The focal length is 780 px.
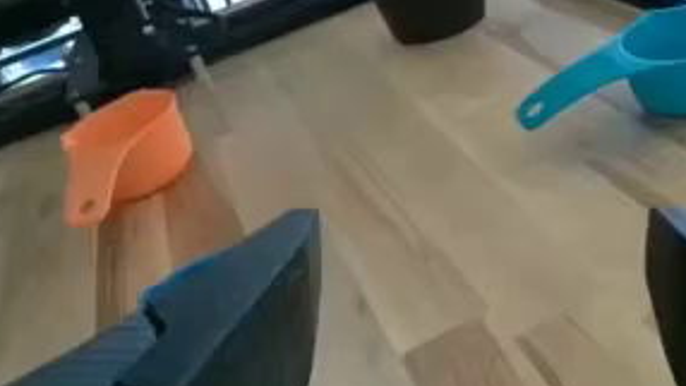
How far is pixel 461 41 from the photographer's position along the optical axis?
1.964 ft

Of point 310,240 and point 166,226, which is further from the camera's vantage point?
point 166,226

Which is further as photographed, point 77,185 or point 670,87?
point 77,185

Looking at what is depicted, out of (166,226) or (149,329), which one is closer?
(149,329)

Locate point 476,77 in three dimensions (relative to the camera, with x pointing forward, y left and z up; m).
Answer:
(0.537, -0.094, 0.081)

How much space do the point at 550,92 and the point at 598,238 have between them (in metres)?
0.096

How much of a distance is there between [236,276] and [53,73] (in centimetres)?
81.6

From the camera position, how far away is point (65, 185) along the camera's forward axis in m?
0.610

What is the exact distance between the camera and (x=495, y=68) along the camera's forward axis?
538 millimetres

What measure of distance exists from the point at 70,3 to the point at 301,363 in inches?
26.40

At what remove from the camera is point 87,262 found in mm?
497

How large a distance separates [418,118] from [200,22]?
32.9cm

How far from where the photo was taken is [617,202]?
37.1 centimetres

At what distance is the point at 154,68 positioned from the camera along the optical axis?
2.367ft

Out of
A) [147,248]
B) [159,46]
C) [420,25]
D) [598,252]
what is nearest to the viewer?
[598,252]

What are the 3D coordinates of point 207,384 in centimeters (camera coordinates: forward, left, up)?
(6.6, 1.1, -1.5)

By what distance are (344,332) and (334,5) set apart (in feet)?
1.531

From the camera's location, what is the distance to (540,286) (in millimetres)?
341

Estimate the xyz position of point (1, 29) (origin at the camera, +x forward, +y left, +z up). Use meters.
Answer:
(1.049, 0.448, 0.217)

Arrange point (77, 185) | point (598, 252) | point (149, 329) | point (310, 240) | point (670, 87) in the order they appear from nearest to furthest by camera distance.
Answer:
point (149, 329) → point (310, 240) → point (598, 252) → point (670, 87) → point (77, 185)

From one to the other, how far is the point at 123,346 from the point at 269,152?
0.477 meters

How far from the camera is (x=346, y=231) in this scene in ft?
1.408

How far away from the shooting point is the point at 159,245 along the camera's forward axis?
0.484 metres
